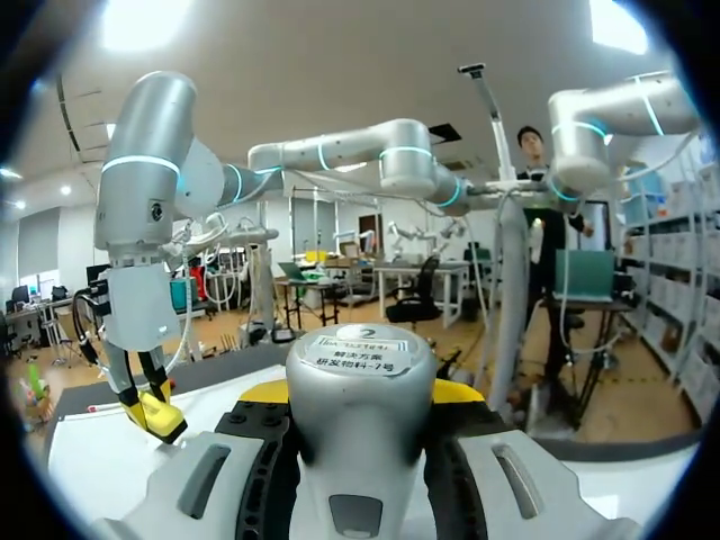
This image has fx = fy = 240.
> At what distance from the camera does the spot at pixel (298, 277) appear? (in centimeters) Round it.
234 centimeters or so.
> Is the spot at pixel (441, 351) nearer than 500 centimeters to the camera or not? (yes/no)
Yes
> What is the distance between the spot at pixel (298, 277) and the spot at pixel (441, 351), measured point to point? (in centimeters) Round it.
I'd say 159 centimeters.
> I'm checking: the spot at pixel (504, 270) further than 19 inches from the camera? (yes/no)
Yes
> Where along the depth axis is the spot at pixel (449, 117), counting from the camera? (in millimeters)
It's about 2287 millimeters away.
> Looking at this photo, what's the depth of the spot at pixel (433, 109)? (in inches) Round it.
The camera is 85 inches from the spot at pixel (433, 109).
